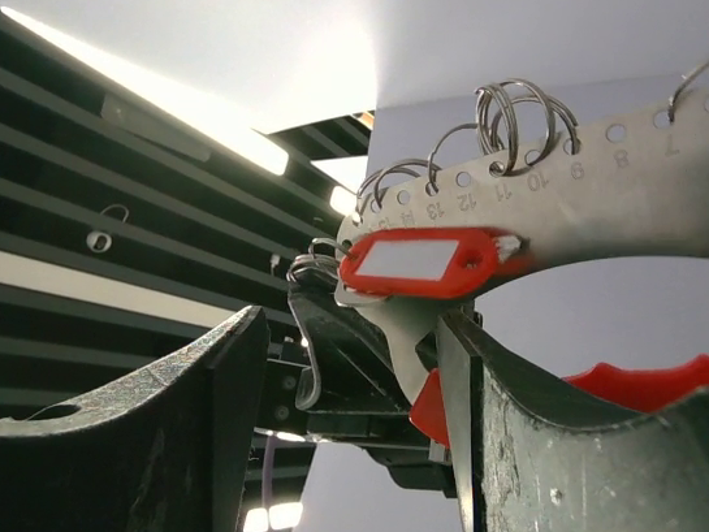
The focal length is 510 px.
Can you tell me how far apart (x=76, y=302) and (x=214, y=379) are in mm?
3193

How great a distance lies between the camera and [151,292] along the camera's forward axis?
10.849 ft

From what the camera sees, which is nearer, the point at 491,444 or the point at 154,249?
the point at 491,444

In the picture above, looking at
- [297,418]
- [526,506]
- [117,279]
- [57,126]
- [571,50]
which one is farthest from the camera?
[117,279]

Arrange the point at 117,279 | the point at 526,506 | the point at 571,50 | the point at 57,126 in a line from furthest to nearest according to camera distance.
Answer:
the point at 117,279 > the point at 57,126 > the point at 571,50 > the point at 526,506

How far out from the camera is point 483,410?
0.306 ft

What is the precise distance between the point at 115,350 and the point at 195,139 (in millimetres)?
1633

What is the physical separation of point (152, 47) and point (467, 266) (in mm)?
986

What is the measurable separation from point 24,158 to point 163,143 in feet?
3.213

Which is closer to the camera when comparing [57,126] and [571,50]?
[571,50]

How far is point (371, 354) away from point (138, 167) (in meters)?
3.578

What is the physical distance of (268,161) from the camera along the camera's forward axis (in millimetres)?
3858

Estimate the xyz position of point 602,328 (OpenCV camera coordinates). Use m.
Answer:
(0.339, 0.085, 0.684)

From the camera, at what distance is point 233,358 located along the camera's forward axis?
0.372 ft

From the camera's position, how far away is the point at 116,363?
9.453 ft

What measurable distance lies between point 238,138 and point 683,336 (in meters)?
3.457

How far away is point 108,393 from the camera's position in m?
0.086

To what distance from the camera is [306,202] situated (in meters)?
3.986

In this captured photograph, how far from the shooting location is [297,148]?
3879 millimetres

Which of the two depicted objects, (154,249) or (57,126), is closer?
(57,126)

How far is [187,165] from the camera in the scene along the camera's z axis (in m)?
3.621

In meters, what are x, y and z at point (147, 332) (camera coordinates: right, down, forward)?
(-1.253, 0.401, 3.147)

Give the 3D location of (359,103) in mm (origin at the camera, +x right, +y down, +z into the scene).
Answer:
(11, -321, 1003)
